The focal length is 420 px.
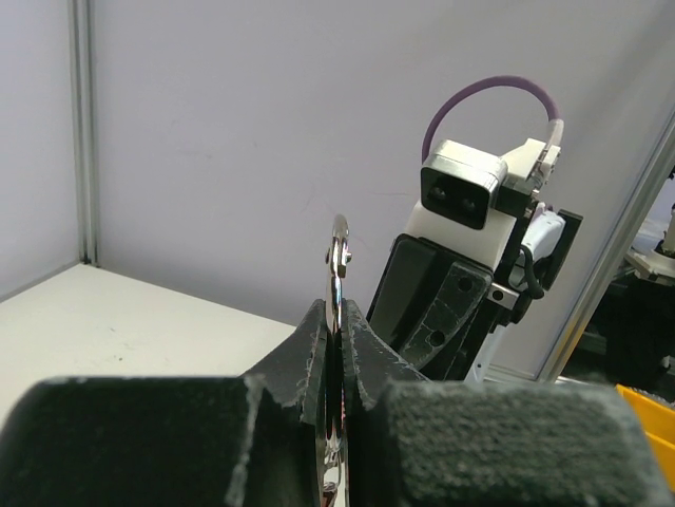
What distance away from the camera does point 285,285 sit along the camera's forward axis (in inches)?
34.02

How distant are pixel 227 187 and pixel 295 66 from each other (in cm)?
26.1

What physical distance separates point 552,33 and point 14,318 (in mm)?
967

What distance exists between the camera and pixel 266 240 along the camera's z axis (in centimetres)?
83.3

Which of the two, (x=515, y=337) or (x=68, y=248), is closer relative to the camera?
(x=515, y=337)

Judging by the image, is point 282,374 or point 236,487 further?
point 282,374

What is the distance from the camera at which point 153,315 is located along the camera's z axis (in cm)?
77.0

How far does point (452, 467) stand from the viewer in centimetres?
3.0

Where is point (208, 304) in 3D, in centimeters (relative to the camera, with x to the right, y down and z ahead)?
(-26.4, 9.6, 84.0)

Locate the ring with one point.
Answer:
(338,254)

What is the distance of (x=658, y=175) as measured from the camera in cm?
65.3

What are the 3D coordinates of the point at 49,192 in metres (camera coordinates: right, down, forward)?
(-0.559, -0.125, 0.791)

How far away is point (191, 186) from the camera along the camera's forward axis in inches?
32.41

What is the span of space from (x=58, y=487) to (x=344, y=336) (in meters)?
0.080

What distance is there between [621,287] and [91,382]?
2366 mm

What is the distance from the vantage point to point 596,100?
63.0 centimetres

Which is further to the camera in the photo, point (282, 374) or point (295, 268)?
point (295, 268)

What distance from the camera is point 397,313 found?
9.27 inches
